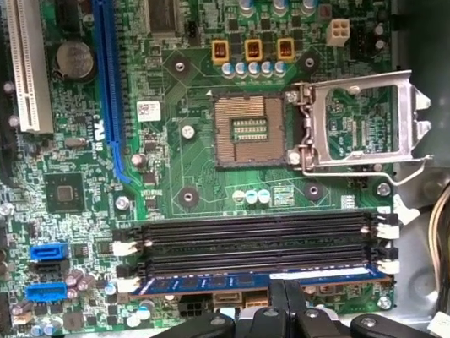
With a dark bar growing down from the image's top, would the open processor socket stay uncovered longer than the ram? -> no
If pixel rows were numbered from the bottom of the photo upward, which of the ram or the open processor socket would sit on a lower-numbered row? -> the ram
